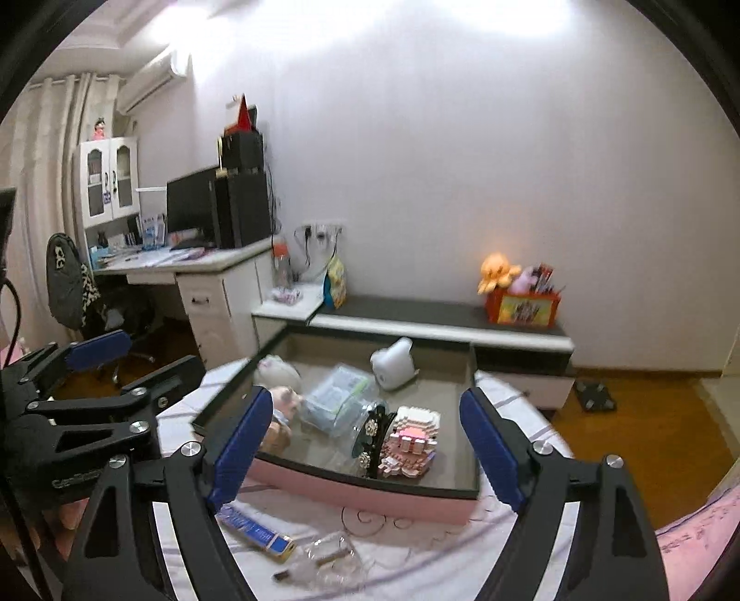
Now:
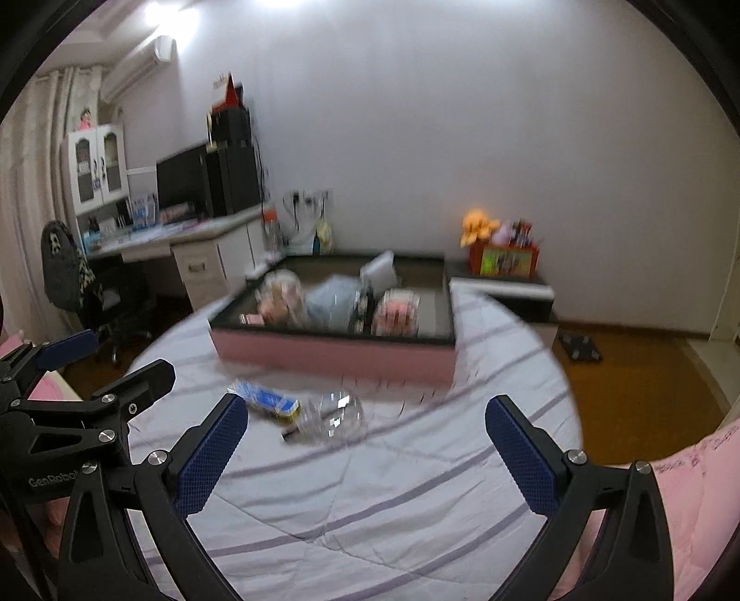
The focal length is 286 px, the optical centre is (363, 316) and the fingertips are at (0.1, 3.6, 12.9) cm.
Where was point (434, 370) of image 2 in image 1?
[448, 515]
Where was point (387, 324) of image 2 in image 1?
[399, 452]
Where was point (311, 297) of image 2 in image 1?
[313, 394]
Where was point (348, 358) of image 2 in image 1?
[350, 494]
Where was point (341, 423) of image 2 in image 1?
[339, 568]
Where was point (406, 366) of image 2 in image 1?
[416, 510]
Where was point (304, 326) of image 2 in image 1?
[302, 441]
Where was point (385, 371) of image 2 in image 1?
[392, 511]
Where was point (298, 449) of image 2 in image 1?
[291, 591]
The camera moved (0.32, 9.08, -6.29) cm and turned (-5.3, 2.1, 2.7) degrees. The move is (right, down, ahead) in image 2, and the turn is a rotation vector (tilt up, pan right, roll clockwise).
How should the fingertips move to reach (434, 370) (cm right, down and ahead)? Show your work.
Same point in image 1: (448, 515)
Lens distortion: too large to triangulate
Depth ≈ 26.5 cm
Right of the camera ≈ 6.8 cm
Down from the camera ≈ 5.1 cm
From the fingertips = (right, down, depth) - fingertips = (6.8, 5.1, 26.5) - (0.1, 3.6, 12.9) = (6.7, 1.5, 13.6) cm
Between the fingers? no
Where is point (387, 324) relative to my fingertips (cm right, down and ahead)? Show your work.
Same point in image 1: (399, 452)
Lens distortion: too large to triangulate
Depth ≈ 31.6 cm
Right of the camera = (x - centre x) × depth / focal length = (387 - 363) × 31.6 / 286 = 2.7 cm
Down from the camera = (y - centre y) × depth / focal length = (324 - 316) × 31.6 / 286 = 0.9 cm
From the fingertips = (right, down, depth) - fingertips = (2.7, 0.9, 31.6) - (0.1, 3.6, 12.9) = (2.6, -2.7, 18.7) cm
Between the fingers? no
